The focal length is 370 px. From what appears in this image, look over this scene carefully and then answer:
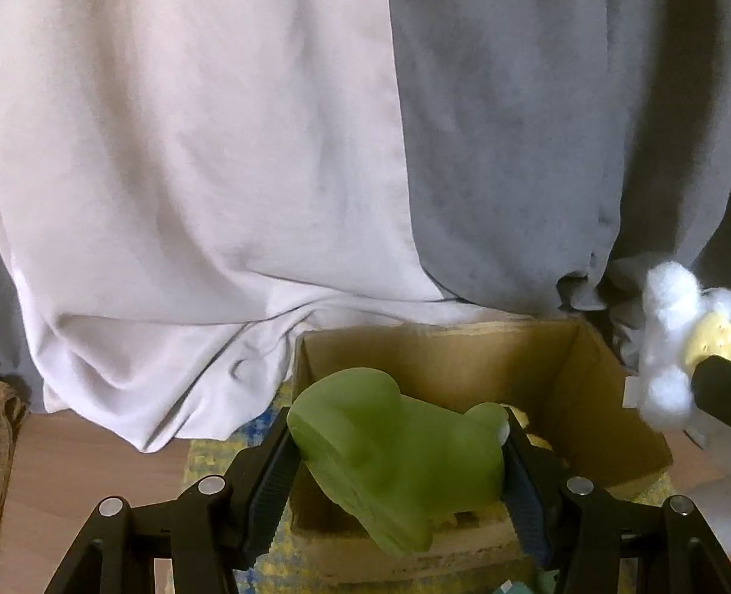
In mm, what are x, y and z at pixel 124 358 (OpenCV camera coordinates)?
(-235, 56, 300)

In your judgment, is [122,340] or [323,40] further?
[122,340]

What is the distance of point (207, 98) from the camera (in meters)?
0.24

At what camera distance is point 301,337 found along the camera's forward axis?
9.92 inches

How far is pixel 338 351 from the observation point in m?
0.26

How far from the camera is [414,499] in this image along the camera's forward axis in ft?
0.26

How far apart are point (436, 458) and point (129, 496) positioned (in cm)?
37.0

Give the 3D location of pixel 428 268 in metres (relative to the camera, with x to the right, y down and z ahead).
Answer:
(0.069, -0.032, 0.406)

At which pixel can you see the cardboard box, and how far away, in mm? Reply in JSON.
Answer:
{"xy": [598, 393], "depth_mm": 237}

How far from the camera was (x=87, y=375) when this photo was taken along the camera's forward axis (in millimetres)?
268

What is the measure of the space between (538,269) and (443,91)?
7.53 inches

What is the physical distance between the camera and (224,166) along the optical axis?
0.901 ft

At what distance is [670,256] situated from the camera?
25.3 centimetres

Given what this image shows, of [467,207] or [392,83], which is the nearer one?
[392,83]

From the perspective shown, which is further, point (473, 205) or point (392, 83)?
point (473, 205)

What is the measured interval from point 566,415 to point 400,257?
23.5cm

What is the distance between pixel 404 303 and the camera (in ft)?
1.39

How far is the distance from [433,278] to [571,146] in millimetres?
217
